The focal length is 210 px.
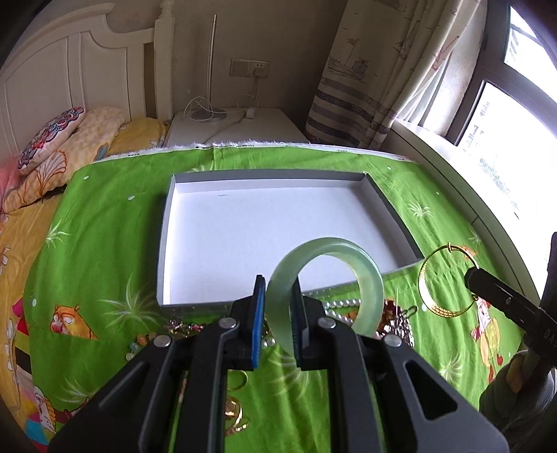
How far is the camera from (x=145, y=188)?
25.8cm

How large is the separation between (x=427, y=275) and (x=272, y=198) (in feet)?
0.793

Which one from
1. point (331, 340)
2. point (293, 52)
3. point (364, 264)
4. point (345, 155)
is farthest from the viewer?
point (293, 52)

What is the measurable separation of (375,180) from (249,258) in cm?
28.9

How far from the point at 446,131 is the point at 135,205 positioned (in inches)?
43.15

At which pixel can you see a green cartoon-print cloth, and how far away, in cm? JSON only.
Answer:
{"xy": [104, 244], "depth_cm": 19.1}

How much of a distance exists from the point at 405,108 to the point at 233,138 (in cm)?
58.5

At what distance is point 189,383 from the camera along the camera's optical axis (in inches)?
1.95

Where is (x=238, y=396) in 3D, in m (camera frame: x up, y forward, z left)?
(-0.134, 0.131, 0.031)

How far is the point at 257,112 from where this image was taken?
85.7 centimetres

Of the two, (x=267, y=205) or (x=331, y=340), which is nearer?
(x=331, y=340)

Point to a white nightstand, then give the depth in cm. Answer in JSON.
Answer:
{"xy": [237, 129], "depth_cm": 71.7}

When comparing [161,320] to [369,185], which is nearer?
[161,320]

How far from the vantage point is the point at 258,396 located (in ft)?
0.440

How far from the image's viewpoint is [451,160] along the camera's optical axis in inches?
17.14

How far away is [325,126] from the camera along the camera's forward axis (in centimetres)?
73.8

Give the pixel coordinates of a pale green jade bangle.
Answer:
(369, 275)

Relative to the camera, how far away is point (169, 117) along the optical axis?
0.775 m

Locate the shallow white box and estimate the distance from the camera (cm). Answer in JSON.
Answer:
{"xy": [279, 216], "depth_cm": 26.1}

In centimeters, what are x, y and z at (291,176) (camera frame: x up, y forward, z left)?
(7.3, 29.1, -2.0)

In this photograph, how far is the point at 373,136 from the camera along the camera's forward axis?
58.1 centimetres
